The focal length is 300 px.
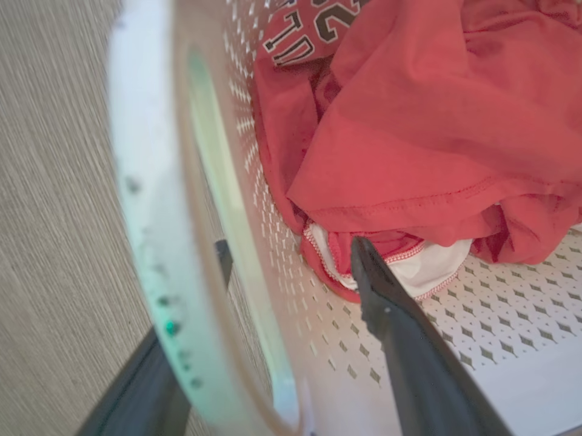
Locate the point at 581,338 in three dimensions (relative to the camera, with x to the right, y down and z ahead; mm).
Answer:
(149, 62, 142)

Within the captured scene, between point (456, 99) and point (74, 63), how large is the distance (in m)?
0.210

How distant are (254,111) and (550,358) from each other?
0.192 m

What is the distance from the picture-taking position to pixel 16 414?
252 millimetres

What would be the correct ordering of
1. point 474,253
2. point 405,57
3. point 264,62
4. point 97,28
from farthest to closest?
point 474,253 → point 97,28 → point 264,62 → point 405,57

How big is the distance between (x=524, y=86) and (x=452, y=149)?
0.054 meters

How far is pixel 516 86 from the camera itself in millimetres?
136

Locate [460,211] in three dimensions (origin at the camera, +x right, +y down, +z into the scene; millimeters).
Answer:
(84, -3, 144)

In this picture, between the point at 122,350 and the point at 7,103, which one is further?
the point at 122,350

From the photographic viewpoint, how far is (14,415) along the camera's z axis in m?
0.253

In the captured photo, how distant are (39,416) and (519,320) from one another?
1.241ft

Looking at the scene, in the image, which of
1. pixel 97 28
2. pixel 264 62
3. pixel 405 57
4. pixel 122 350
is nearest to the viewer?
pixel 405 57

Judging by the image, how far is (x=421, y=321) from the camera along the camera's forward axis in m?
0.069

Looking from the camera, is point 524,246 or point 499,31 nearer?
point 499,31

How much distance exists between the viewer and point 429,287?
0.185 m

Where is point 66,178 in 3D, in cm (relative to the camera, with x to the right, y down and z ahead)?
(-14.6, -2.6, 19.3)

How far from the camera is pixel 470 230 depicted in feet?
0.561

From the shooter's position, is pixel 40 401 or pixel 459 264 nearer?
pixel 459 264

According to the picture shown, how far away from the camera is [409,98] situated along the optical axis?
113 mm

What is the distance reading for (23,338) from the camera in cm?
22.8

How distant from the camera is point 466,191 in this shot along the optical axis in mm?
141

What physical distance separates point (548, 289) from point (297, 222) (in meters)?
0.158

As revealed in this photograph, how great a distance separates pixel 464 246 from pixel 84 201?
25.1 cm
